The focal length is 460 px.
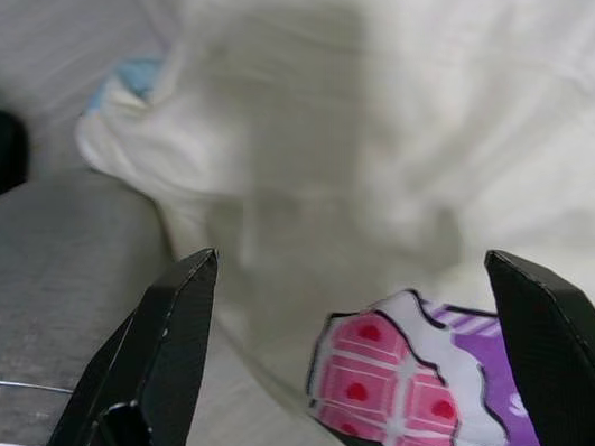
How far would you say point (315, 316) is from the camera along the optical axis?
0.669 ft

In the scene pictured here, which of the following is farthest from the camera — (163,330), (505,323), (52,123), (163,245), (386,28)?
(52,123)

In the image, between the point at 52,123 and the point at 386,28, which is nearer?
the point at 386,28

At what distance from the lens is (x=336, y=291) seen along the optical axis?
0.635 ft

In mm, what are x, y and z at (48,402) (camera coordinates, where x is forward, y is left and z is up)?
(114, 59, -43)

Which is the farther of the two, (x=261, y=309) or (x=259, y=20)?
(x=261, y=309)

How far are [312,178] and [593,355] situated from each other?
4.51 inches

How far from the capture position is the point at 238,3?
6.27 inches

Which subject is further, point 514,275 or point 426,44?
point 426,44

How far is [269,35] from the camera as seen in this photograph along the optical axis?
155 millimetres

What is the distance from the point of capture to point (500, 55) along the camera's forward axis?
15.6 cm

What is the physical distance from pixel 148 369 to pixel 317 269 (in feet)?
0.401

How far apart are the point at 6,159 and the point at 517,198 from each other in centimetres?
60.0

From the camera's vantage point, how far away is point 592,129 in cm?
16.5

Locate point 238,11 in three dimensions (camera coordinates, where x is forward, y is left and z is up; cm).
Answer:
(15.9, 2.0, 7.3)

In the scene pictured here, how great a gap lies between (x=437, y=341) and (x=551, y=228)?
0.065m

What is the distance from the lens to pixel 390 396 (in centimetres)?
20.8

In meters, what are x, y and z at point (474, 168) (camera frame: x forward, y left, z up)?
(0.165, -0.064, 0.019)

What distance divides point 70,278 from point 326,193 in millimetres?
92

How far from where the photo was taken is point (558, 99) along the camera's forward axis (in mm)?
161

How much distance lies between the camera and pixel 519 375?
0.322 ft

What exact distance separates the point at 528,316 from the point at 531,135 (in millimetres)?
95

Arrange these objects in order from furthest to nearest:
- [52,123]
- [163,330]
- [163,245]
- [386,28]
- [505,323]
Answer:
[52,123], [163,245], [386,28], [505,323], [163,330]
